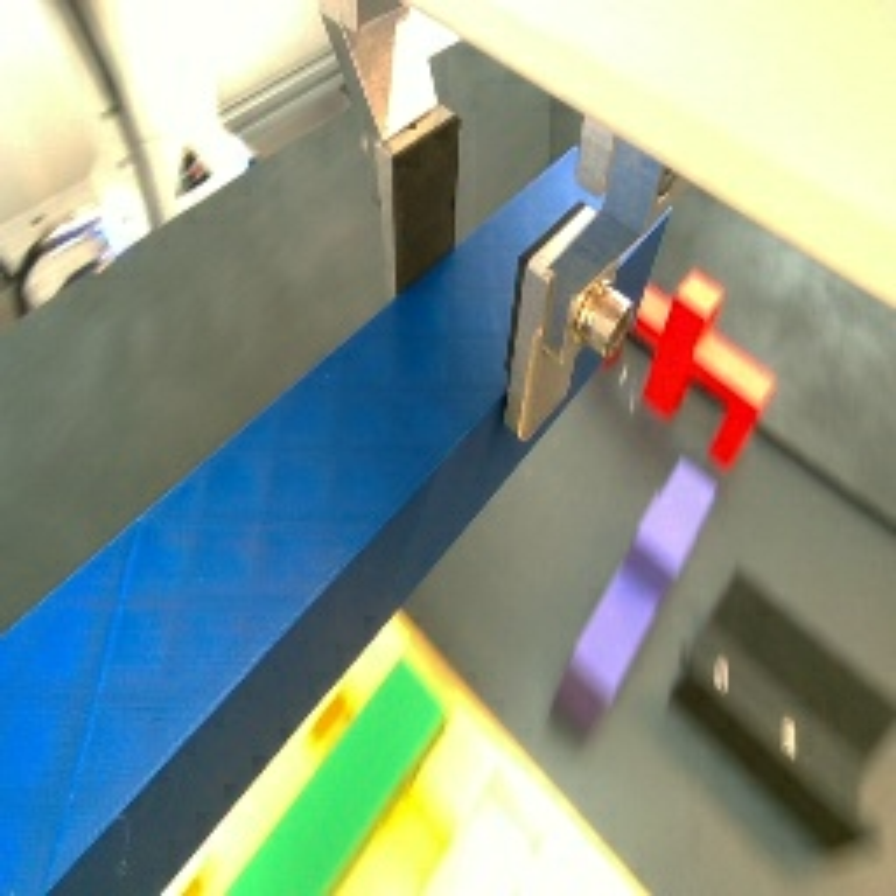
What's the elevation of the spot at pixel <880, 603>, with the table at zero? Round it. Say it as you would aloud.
zero inches
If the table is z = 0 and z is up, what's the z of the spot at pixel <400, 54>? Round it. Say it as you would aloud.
thirteen inches
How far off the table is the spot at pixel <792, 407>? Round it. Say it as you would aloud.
one inch
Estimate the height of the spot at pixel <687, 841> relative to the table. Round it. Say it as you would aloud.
zero inches
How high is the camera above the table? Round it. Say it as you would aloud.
sixteen inches
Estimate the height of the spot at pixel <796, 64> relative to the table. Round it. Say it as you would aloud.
fifteen inches
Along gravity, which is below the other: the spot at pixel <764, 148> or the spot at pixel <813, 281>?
the spot at pixel <813, 281>
